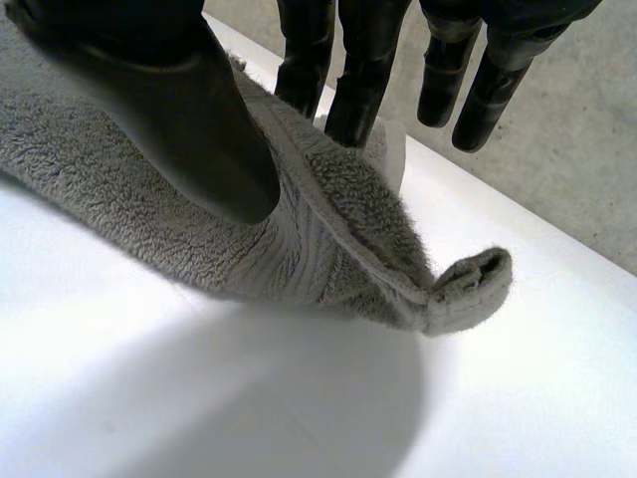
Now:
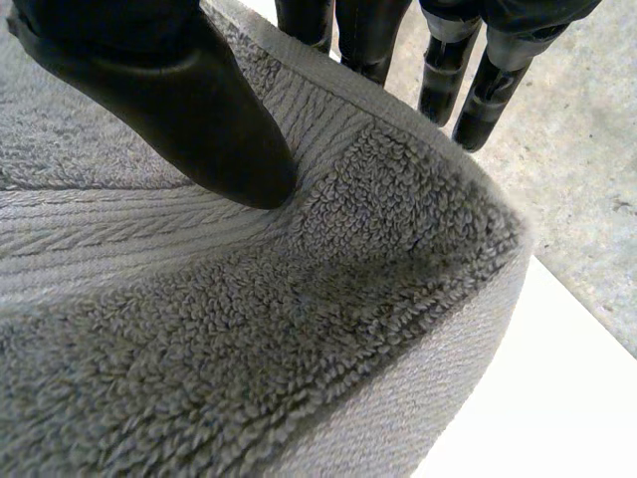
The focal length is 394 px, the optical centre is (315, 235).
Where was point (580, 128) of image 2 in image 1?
[602, 125]
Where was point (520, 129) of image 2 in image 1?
[544, 136]
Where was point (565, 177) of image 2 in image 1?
[599, 170]
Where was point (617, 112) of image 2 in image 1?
[633, 105]
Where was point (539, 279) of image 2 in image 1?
[602, 267]
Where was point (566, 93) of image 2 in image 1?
[581, 97]
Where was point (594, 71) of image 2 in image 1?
[603, 74]
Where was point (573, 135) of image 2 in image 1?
[597, 133]
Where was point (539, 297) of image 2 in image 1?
[610, 284]
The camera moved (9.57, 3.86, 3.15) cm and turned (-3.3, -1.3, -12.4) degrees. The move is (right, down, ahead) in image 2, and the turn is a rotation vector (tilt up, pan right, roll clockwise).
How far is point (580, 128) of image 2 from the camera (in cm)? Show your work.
In image 1: (602, 125)
Lens distortion: small
Without the rotation = (602, 125) rotated by (3.3, 1.3, 12.4) degrees = (640, 166)
Disparity in x = 640 - 580 = 60 px
Pixels from centre = 640 - 315 = 325 px
Depth = (focal length · move right - pixels from centre · move ahead) / disparity = (394 · 9.57 - 325 · 3.15) / 60 = (3770.58 - 1023.75) / 60 = 2746.83 / 60 = 45.8 cm
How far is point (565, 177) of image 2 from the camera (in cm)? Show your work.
In image 1: (599, 170)
Lens distortion: small
Without the rotation = (599, 170) rotated by (3.3, 1.3, 12.4) degrees = (625, 211)
Disparity in x = 625 - 565 = 60 px
Pixels from centre = 625 - 315 = 310 px
Depth = (focal length · move right - pixels from centre · move ahead) / disparity = (394 · 9.57 - 310 · 3.15) / 60 = (3770.58 - 976.5) / 60 = 2794.08 / 60 = 46.6 cm
